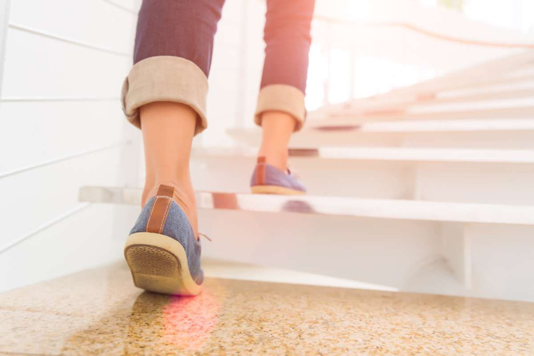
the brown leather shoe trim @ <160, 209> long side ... 6.8 cm
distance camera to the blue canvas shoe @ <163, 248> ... 61.1 cm
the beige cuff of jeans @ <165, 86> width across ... 11.8 cm
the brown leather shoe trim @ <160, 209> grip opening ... 2.4 cm
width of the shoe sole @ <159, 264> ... 8.4 cm
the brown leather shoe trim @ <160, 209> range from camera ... 63.5 cm
